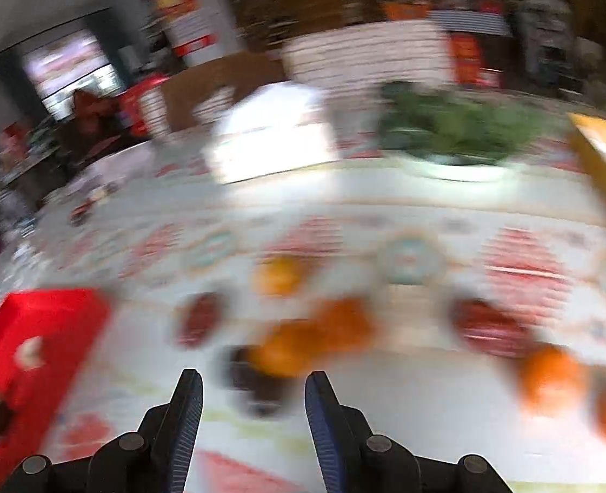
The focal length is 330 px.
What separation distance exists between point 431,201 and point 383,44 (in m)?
0.641

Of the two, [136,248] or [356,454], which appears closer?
[356,454]

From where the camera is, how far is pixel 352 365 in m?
0.188

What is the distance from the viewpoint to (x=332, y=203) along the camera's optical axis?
0.324m

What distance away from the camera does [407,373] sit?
17.5 centimetres

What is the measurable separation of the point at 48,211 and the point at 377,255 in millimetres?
861

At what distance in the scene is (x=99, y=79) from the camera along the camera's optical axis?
16.171 feet

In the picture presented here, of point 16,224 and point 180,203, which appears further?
point 16,224

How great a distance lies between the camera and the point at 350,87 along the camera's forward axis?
79.3cm

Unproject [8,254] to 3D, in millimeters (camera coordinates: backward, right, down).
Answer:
(-583, -719, -10)

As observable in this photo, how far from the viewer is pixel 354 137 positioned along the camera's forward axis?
1.420 ft

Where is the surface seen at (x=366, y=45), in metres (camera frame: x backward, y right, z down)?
(-0.727, 0.178, -0.512)

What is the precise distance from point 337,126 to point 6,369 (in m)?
0.565

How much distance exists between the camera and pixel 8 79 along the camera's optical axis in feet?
10.787

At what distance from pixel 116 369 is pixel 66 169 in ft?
12.641

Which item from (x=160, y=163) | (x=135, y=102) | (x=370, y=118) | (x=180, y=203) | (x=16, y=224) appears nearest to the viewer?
(x=180, y=203)

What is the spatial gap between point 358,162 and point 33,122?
19.565 ft

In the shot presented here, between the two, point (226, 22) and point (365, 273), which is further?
point (226, 22)

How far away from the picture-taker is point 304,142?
0.372m

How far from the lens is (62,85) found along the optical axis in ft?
14.070

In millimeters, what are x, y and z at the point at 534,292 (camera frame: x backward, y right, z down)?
(-189, 163, 24)

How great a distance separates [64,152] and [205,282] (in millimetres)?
3704

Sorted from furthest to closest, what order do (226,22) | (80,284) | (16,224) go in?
(226,22), (16,224), (80,284)
